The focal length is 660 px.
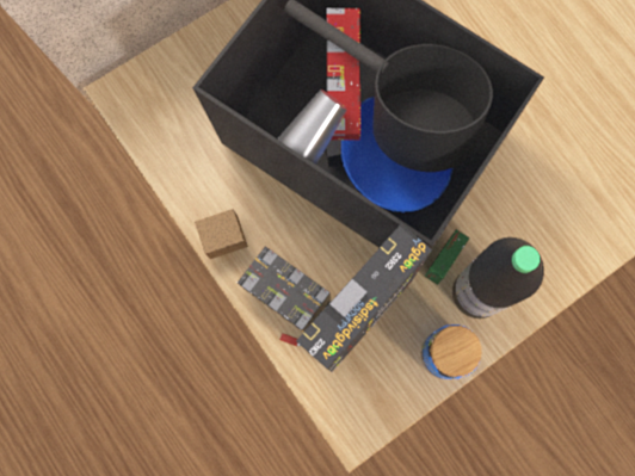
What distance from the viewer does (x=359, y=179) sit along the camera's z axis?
1064 mm

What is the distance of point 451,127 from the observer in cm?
102.8

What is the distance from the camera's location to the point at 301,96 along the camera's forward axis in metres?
1.17

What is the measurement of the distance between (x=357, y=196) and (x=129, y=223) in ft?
3.89

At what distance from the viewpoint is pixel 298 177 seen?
102.0 cm

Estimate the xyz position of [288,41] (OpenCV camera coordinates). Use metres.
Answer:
(-0.048, -0.332, 1.135)

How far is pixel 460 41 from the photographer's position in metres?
0.98

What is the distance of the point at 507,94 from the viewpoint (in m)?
1.02

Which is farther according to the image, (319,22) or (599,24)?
(599,24)

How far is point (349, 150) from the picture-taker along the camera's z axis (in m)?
1.06

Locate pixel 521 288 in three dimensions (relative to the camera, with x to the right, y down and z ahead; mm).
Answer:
(261, 64, 828)

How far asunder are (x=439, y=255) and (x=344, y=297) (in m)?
0.26

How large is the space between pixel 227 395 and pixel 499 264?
1.17 metres

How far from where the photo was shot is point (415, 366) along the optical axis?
106.6 centimetres

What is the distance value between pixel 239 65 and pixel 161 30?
27.4cm
